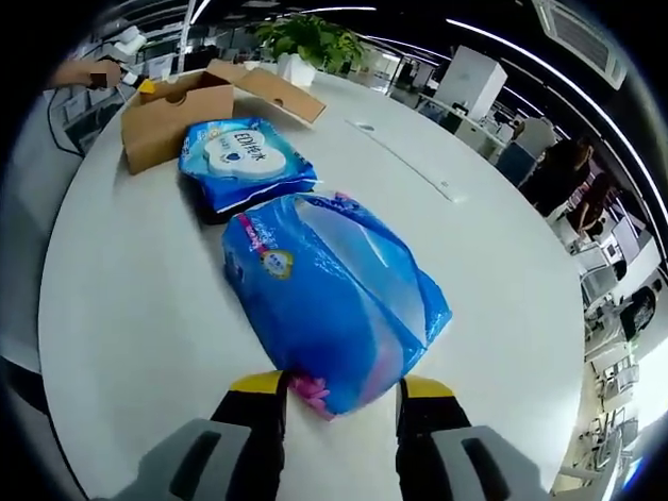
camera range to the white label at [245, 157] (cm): 19
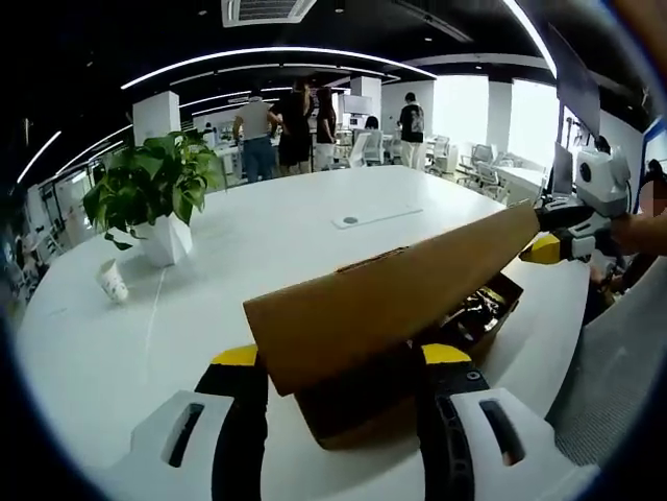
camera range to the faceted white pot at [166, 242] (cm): 38
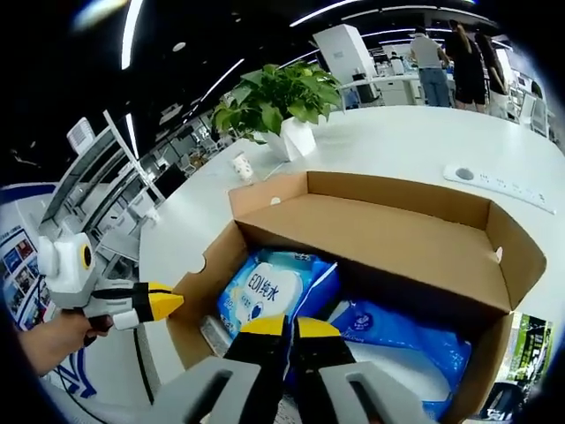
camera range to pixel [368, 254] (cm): 12
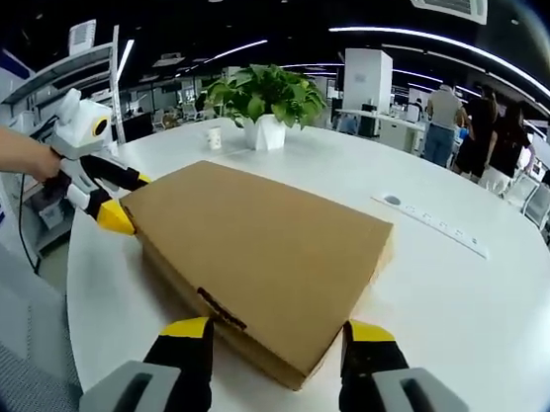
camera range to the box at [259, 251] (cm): 13
